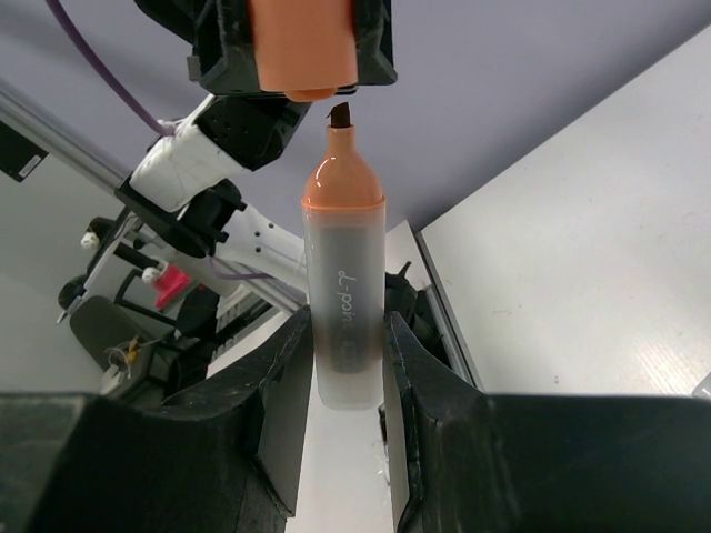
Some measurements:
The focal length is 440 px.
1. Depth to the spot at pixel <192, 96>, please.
651 millimetres
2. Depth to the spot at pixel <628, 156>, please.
614 millimetres
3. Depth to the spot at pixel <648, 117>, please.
631 millimetres
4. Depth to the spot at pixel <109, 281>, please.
2256 millimetres
